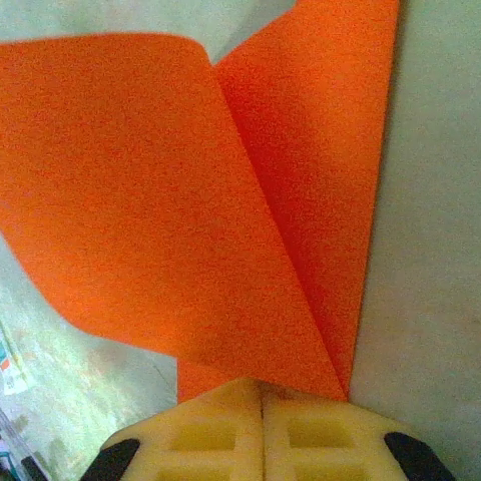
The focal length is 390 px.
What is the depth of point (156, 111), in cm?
6.1
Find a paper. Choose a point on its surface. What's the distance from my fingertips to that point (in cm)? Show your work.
Where the fingertips would meet: pixel (262, 393), depth ≈ 9.3 cm
Paper: pixel (188, 243), depth ≈ 6.5 cm
Ahead = object depth − fingertip depth = 6.5 − 9.3 = -2.8 cm
Right of the fingertips ≈ -1.3 cm
Down from the fingertips ≈ -3.6 cm
Total distance = √(ahead² + right² + down²) = √((-2.8)² + (-1.3)² + (-3.6)²) = 4.7 cm
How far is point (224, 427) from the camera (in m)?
0.071
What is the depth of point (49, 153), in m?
0.058
